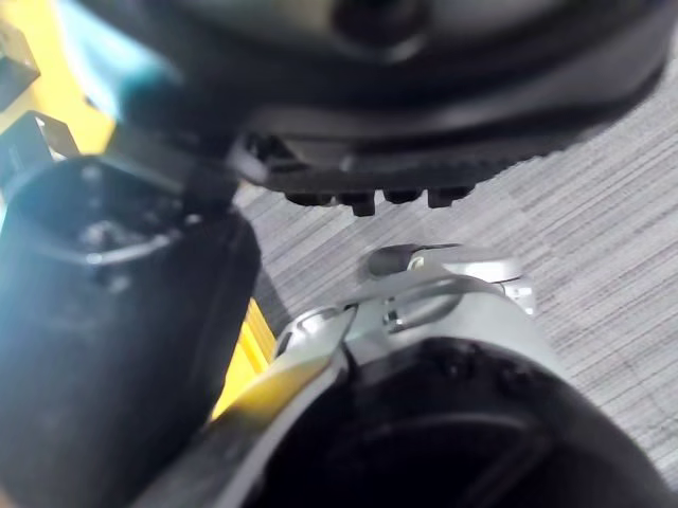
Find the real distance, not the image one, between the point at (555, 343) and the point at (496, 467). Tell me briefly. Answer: Estimated: 0.657 m.
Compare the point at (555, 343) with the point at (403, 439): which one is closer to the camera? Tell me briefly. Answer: The point at (403, 439).
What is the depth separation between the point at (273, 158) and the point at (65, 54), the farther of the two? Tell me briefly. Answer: The point at (65, 54) sits 0.468 m further back.
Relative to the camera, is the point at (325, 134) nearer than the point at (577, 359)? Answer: yep
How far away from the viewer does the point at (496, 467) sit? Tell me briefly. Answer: That's 0.069 m.
